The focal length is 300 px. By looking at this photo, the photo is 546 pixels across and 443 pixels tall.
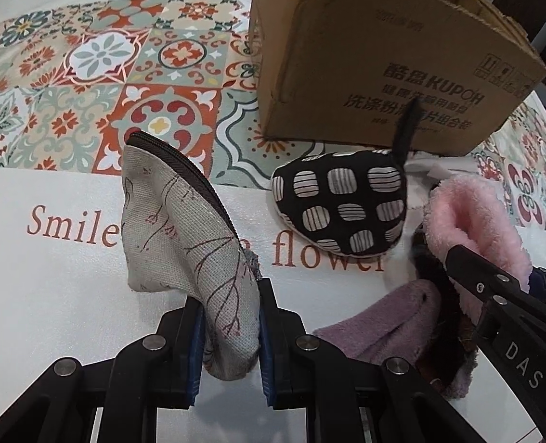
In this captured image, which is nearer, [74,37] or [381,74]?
[381,74]

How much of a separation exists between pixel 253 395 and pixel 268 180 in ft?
0.499

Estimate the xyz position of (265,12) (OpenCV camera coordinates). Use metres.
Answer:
(0.000, -0.154, 0.179)

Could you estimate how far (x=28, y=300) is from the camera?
0.495 ft

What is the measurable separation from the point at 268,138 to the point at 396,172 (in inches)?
4.72

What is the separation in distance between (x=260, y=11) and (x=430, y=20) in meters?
0.134

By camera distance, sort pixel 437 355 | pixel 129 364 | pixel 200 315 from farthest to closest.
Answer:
pixel 437 355 → pixel 200 315 → pixel 129 364

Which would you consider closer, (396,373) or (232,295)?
(396,373)

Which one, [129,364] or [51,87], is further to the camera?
[51,87]

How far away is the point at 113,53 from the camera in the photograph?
0.246m

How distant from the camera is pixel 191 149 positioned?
21.9cm

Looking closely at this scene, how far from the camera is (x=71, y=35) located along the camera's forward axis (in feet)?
0.819

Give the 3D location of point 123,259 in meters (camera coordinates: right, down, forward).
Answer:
(-0.099, 0.026, 0.179)

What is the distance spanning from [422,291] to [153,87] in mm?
279

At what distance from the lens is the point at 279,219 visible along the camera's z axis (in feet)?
0.695

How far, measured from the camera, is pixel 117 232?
185 millimetres

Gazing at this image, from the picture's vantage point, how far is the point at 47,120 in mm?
203

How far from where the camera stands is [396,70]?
6.43 inches

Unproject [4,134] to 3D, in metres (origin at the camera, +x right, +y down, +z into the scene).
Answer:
(-0.255, -0.084, 0.188)

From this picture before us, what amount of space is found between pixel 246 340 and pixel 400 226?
0.141 metres

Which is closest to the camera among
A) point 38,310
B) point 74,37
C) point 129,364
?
point 129,364

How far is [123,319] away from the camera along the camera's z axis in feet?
0.542

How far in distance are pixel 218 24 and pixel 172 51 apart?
7.6cm
